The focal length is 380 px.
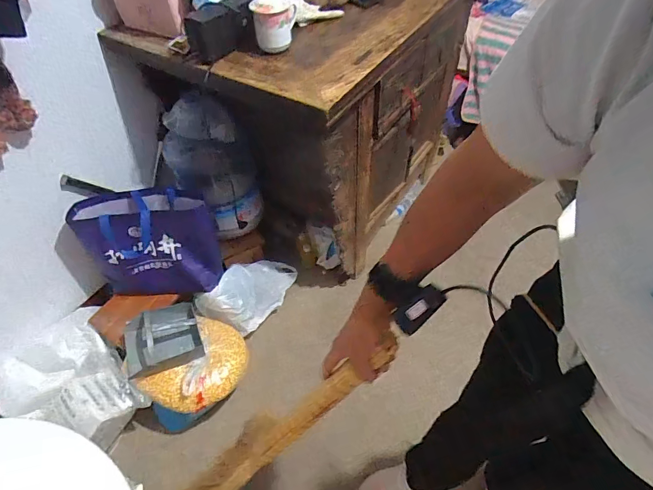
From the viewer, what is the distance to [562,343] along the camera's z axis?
1.328 ft

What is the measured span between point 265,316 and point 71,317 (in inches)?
22.71

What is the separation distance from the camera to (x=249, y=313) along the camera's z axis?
1.201 m

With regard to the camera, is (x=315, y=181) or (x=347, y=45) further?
(x=315, y=181)

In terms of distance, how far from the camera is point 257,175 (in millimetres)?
1191

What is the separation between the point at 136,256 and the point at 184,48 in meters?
0.564

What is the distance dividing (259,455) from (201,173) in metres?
0.740

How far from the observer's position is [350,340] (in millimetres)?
509

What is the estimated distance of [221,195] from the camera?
1.157 metres

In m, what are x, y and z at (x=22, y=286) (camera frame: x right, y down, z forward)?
(-0.861, 0.118, 1.070)

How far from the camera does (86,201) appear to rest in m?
1.033

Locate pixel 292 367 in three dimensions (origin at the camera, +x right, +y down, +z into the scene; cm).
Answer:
(-11.1, 39.8, 123.3)

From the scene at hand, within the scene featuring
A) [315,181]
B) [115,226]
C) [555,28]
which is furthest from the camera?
[315,181]

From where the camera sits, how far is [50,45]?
0.842 m

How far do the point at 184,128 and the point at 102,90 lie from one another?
220 mm

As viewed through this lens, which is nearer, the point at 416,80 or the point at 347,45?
the point at 347,45

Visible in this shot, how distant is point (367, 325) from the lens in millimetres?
500

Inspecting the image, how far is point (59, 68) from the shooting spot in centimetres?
87.5

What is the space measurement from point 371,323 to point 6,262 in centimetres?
105.9

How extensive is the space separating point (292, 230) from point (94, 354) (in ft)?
2.332

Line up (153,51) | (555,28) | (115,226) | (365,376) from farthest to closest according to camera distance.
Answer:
(115,226)
(153,51)
(365,376)
(555,28)

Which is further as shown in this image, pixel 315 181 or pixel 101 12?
pixel 315 181

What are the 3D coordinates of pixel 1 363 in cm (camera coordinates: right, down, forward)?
(-91.8, 33.4, 106.9)
